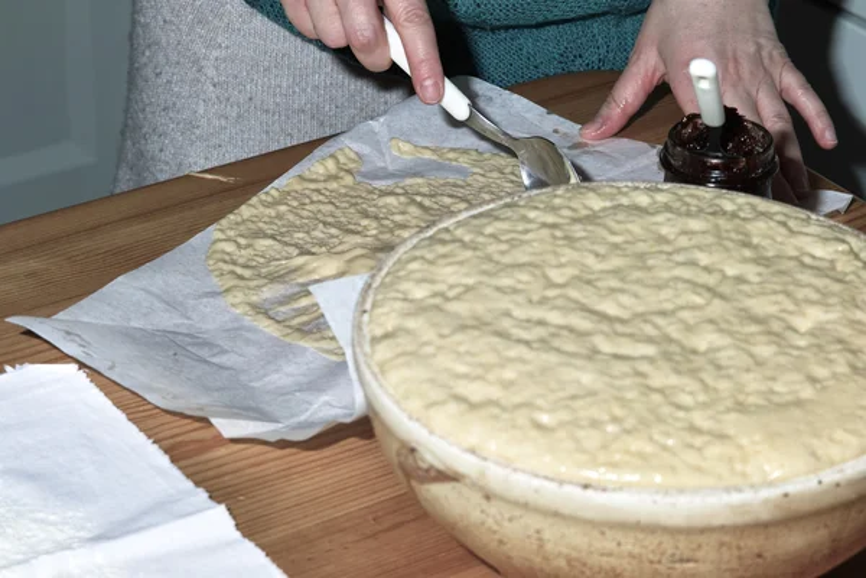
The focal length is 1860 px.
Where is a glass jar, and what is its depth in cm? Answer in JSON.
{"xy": [726, 165], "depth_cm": 114.0}
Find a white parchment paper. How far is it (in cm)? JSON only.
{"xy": [251, 361], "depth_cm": 113.2}
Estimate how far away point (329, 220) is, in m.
1.270
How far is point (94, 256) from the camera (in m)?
1.237
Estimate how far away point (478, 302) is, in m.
0.948
